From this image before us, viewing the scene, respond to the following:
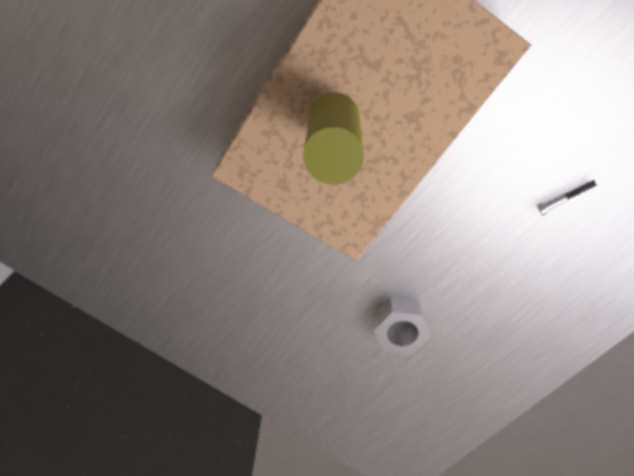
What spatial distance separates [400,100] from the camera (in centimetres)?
25.7

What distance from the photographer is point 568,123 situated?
0.300m

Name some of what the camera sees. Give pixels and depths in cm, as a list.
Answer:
- box (395, 83): 25.3 cm
- bolt (566, 198): 31.6 cm
- nut (404, 335): 36.7 cm
- cylinder (334, 140): 21.2 cm

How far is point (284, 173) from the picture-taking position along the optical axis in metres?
0.278

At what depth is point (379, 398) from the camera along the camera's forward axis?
0.405 m

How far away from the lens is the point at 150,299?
1.211 feet

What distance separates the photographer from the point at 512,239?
1.106 ft

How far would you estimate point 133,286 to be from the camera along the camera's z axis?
0.364 m

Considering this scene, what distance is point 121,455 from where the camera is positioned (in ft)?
2.110
